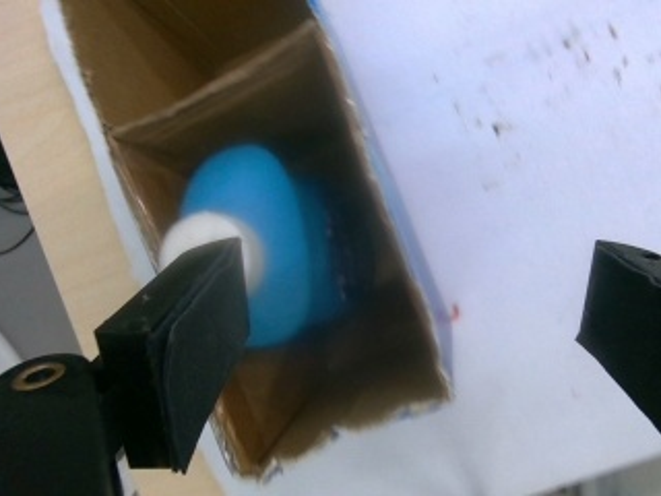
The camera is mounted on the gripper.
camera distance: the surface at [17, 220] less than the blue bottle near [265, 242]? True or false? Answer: false
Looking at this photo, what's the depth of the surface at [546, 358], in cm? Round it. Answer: 31 cm, roughly.
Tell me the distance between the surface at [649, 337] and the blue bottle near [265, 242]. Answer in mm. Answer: 123 mm
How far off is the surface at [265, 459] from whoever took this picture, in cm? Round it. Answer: Depth: 19 cm.
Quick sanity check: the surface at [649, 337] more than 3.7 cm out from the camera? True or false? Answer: true
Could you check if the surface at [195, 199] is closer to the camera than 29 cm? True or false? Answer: true
